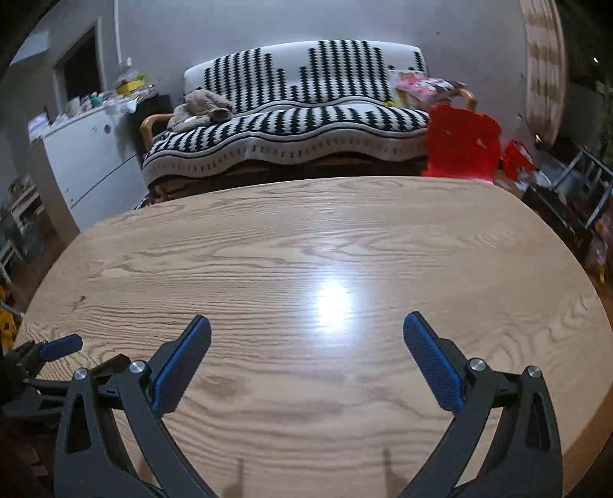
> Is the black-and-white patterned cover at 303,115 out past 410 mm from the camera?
Yes.
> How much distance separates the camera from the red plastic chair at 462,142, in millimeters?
713
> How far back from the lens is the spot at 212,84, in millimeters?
1129
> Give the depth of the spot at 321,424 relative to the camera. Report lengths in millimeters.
145
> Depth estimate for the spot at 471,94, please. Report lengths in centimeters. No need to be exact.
73
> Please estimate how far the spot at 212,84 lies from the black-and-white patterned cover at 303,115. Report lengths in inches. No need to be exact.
32
